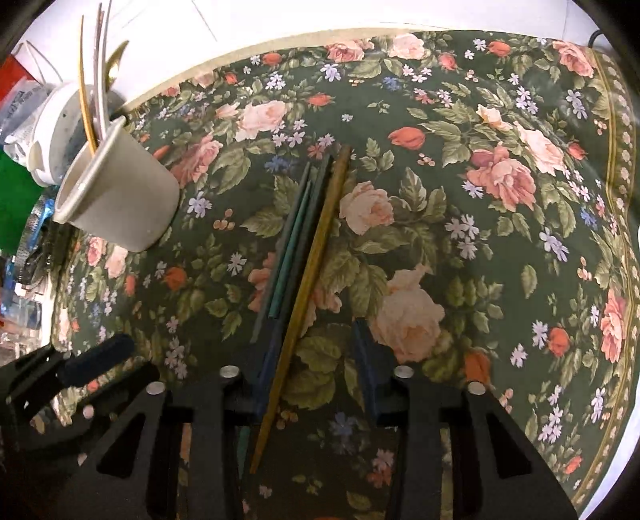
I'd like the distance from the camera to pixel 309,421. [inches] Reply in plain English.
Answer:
The camera sees pixel 309,421 at a depth of 4.6 inches.
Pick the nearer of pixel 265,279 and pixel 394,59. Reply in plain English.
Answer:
Looking at pixel 265,279 and pixel 394,59, the camera sits closer to pixel 265,279.
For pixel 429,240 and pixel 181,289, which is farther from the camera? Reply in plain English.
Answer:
Of the two, pixel 429,240 and pixel 181,289, the farther is pixel 181,289.
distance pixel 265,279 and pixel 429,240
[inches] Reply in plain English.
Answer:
Between pixel 265,279 and pixel 429,240, the distance is 3.9 inches.
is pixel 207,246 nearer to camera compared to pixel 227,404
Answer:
no
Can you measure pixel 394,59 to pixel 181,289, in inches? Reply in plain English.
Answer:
Pixel 181,289 lies at a distance from pixel 394,59 of about 11.4 inches.
